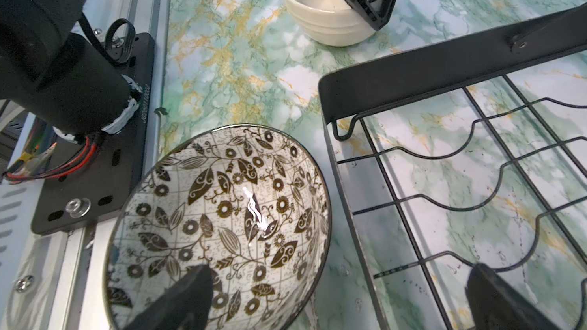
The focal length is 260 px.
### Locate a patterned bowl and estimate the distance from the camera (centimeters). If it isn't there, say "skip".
x=226, y=224, 19 cm

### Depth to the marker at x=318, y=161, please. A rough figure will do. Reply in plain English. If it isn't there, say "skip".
skip

